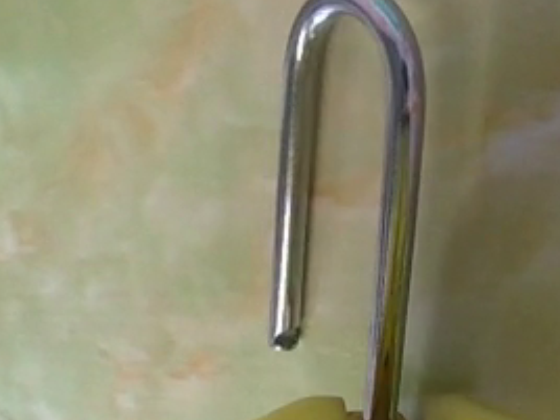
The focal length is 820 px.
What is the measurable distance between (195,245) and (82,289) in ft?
0.122

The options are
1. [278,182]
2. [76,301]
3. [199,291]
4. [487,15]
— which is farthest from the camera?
[76,301]

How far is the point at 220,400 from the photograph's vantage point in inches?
5.42

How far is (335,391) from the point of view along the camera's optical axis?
11.8 cm

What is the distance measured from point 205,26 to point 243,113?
0.55 inches

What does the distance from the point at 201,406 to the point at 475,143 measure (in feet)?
0.240

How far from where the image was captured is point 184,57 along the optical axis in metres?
0.123

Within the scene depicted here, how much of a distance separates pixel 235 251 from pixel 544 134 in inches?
2.19

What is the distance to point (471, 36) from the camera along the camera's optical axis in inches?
3.44

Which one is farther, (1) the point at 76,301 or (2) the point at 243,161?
(1) the point at 76,301

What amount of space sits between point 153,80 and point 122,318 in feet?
0.152

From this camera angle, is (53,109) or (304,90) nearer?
(304,90)

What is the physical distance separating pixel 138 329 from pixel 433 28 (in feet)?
0.273

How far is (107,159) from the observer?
0.144 meters

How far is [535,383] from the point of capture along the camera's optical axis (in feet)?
0.306

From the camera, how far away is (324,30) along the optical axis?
99mm

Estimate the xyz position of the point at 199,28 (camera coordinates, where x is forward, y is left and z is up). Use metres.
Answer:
(0.119, 0.012, 0.027)

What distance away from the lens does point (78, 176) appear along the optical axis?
152 millimetres

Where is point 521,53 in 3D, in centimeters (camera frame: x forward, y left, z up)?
(8.4, -2.6, 1.7)

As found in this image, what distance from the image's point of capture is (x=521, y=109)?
85 millimetres

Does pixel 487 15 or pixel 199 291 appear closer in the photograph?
pixel 487 15

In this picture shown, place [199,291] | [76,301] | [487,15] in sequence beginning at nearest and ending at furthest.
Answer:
[487,15]
[199,291]
[76,301]

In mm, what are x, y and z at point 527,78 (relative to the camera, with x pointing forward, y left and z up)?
(84, -26, 14)
